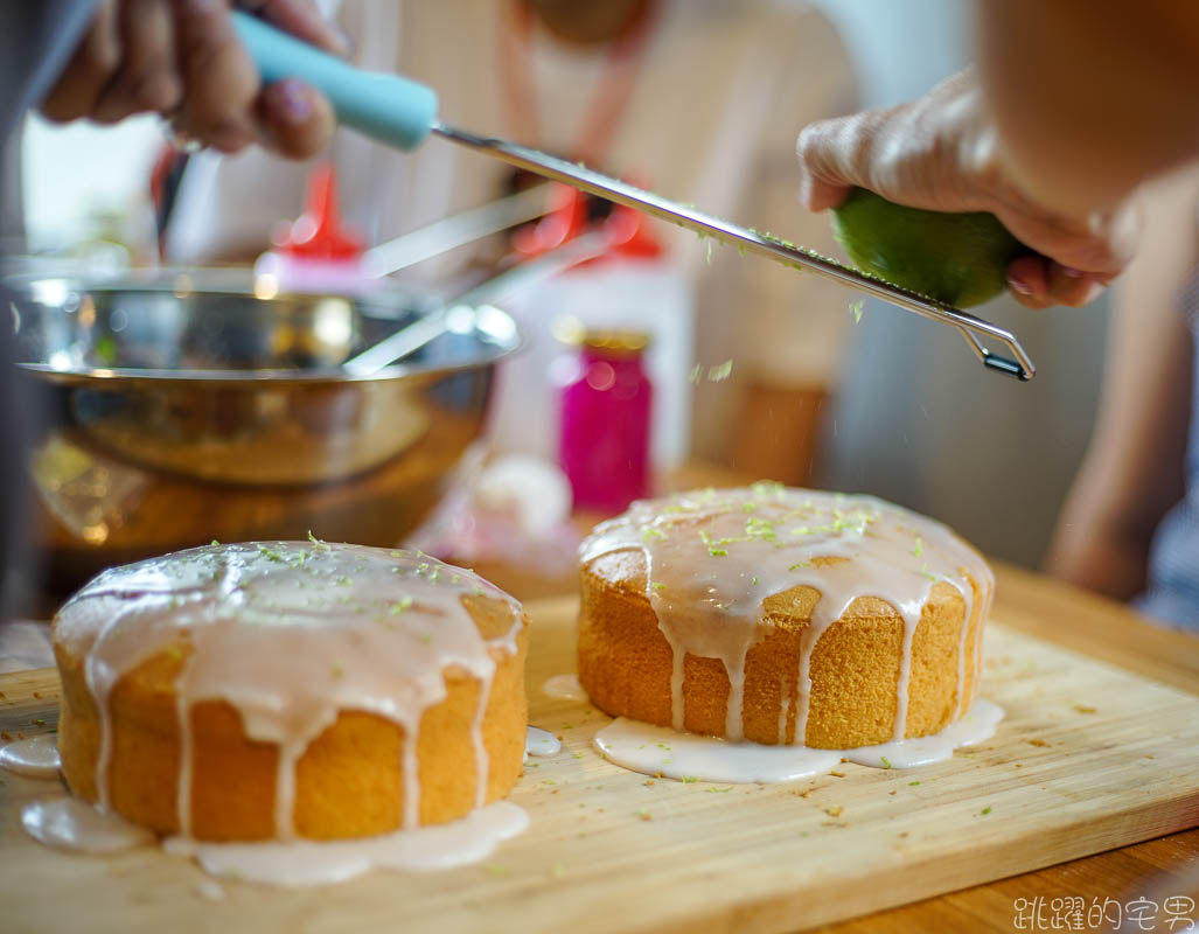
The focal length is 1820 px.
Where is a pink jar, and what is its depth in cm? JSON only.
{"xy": [607, 423], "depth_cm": 105.6}
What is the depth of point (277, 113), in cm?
75.9
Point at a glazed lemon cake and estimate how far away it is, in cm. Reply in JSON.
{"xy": [292, 692], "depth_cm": 57.4}
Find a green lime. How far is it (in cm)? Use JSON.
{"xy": [927, 249], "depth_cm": 64.3}
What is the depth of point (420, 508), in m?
0.831
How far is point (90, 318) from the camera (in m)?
0.878
